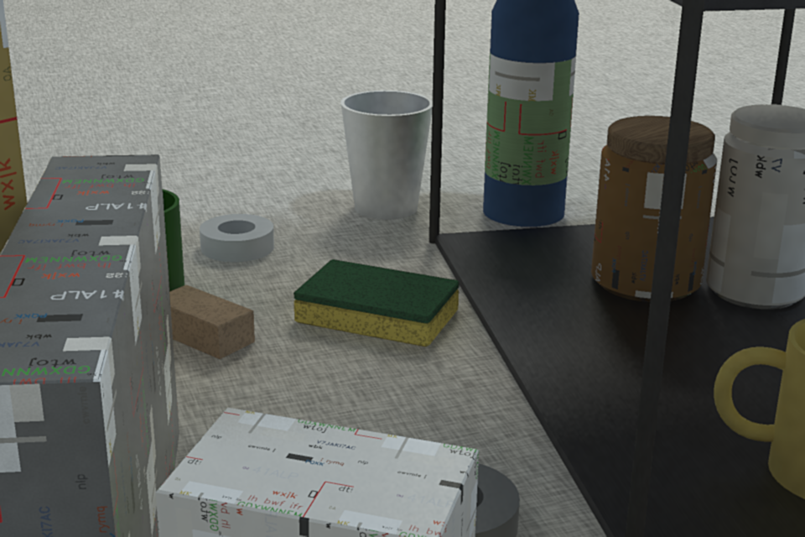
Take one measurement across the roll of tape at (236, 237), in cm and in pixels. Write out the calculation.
Physical size ≈ 6.1 cm
Endpoints: (199, 237), (273, 237)
Apparent size = 273 - 199 = 74 px
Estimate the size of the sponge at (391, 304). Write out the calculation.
Physical size ≈ 11.7 cm
Endpoints: (297, 289), (453, 315)
Apparent size = √((453 - 297)² + (315 - 289)²) = 158 px
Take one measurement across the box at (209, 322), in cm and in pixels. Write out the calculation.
Physical size ≈ 4.2 cm
Endpoints: (199, 350), (219, 297)
Apparent size = √((219 - 199)² + (350 - 297)²) = 57 px
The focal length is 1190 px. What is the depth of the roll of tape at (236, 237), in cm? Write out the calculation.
Distance = focal length · physical size / apparent size = 1190 · 6.1 / 74 = 98.1 cm
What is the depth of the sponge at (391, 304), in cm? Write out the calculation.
Distance = focal length · physical size / apparent size = 1190 · 11.7 / 158 = 88.1 cm
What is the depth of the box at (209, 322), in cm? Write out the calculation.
Distance = focal length · physical size / apparent size = 1190 · 4.2 / 57 = 87.7 cm
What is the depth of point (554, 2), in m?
1.005
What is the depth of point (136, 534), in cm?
52.4
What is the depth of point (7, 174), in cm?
59.3
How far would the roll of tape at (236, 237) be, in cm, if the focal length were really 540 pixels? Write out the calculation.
Distance = focal length · physical size / apparent size = 540 · 6.1 / 74 = 44.5 cm
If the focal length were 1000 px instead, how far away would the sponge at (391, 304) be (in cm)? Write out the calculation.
Distance = focal length · physical size / apparent size = 1000 · 11.7 / 158 = 74.1 cm
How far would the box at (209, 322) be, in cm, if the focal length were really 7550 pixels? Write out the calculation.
Distance = focal length · physical size / apparent size = 7550 · 4.2 / 57 = 556.3 cm
